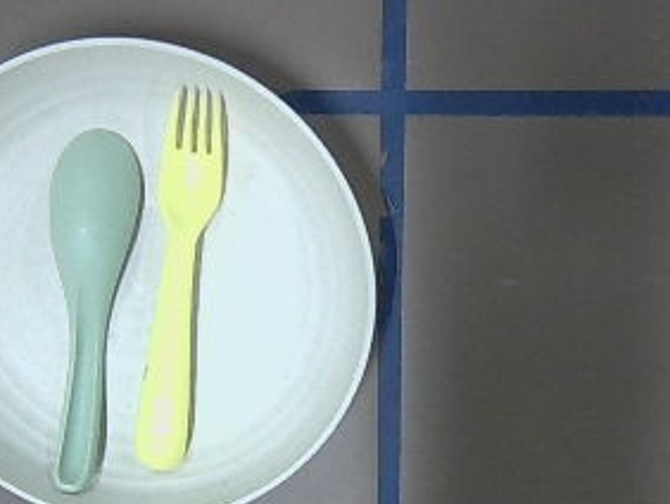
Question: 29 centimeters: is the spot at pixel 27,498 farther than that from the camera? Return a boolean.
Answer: True

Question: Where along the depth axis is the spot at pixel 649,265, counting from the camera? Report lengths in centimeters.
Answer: Roughly 45.6 centimeters.

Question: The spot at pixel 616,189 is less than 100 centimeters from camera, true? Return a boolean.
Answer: True

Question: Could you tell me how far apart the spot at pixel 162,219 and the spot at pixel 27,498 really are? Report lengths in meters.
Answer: Roughly 0.130 meters.

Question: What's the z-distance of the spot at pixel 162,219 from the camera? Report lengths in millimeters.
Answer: Roughly 467 millimeters.

